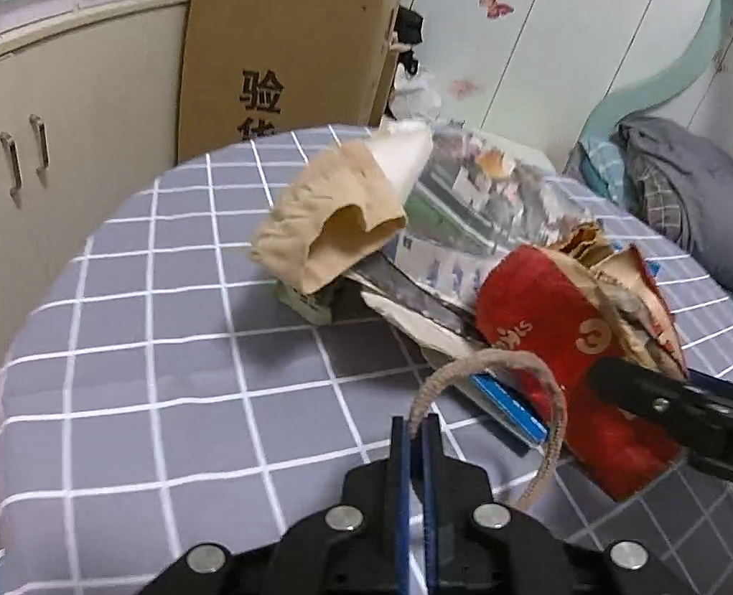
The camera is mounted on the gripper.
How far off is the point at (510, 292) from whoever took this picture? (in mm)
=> 163 millimetres
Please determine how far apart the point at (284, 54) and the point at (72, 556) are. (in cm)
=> 96.3 centimetres
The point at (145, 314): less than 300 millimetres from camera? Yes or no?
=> yes
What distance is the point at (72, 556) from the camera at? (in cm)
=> 10.6 centimetres
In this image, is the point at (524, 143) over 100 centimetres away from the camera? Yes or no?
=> yes
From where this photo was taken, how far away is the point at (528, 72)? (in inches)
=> 54.5 inches
